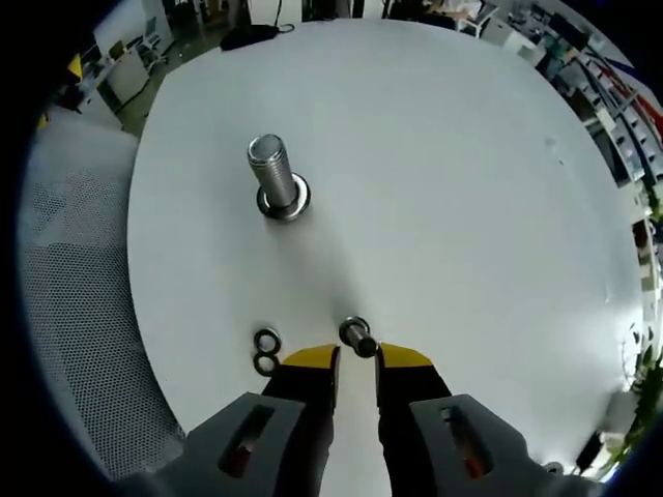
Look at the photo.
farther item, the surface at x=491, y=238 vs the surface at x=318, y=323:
the surface at x=491, y=238
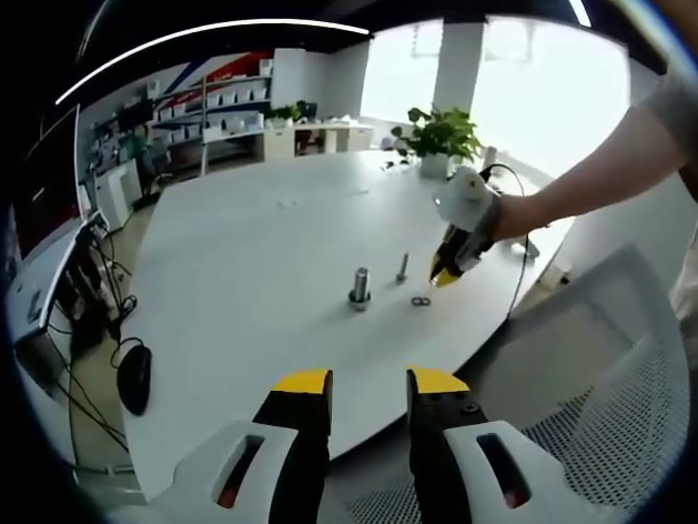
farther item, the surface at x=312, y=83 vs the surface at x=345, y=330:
the surface at x=312, y=83
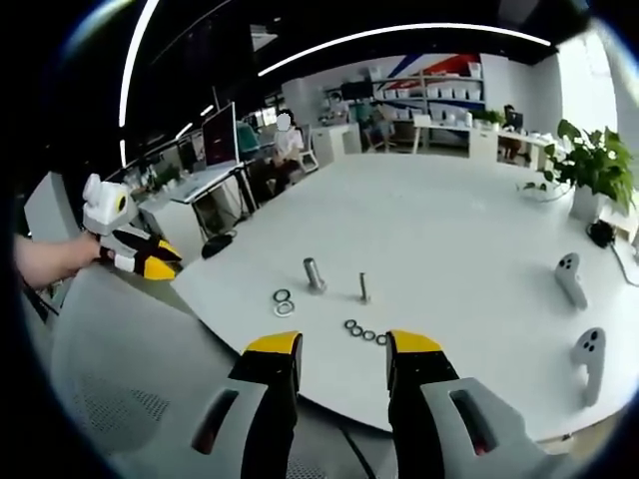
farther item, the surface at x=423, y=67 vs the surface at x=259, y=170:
the surface at x=423, y=67
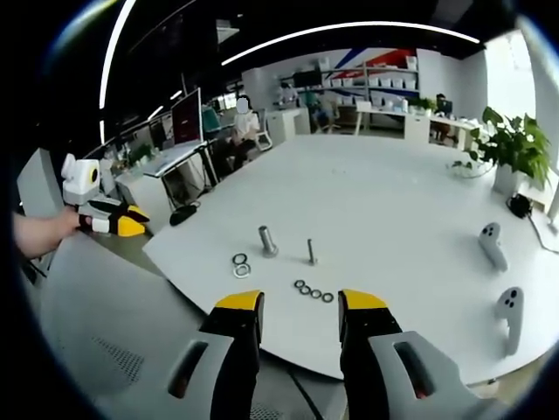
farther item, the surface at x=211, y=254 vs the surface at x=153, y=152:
the surface at x=153, y=152
